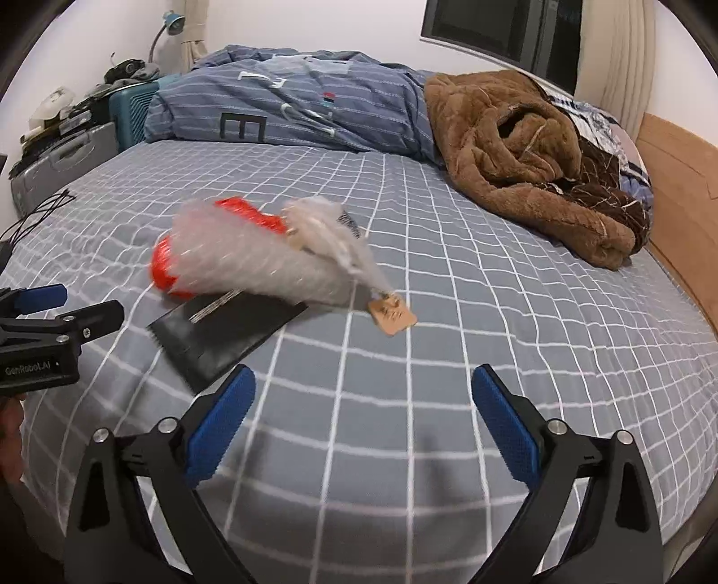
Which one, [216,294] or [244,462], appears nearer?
[244,462]

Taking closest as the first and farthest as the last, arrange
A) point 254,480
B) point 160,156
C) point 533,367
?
point 254,480 → point 533,367 → point 160,156

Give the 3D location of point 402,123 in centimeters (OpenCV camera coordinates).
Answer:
(9.8, -45.0, 63.4)

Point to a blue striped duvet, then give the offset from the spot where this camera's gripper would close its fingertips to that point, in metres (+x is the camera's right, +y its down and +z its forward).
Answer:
[292,107], offset (-0.198, -0.531, 0.471)

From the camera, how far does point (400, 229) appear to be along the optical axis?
362 mm

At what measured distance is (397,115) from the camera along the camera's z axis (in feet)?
2.053

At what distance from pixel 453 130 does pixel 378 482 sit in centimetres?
67.7

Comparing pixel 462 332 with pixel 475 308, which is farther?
pixel 475 308

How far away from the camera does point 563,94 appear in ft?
2.471

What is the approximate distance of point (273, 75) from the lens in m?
0.596

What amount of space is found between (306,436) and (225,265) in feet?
0.374

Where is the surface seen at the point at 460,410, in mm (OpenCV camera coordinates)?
(67, 84, 178)

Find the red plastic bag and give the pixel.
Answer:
(164,267)

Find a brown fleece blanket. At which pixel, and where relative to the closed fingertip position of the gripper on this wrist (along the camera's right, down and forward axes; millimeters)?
(525, 152), offset (359, -354, 361)

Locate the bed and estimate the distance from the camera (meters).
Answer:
(449, 382), 0.194 meters

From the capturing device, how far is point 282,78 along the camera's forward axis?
23.48 inches

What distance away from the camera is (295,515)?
4.28 inches

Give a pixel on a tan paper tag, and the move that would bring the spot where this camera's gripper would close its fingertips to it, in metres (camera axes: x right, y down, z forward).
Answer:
(393, 314), offset (0.022, -0.019, 0.105)

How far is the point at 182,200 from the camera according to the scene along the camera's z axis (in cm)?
34.5

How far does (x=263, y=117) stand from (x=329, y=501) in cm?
81.3

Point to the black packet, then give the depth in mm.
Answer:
(225, 337), 181 mm

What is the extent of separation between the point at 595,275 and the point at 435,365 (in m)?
0.415

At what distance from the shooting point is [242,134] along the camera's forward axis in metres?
0.631
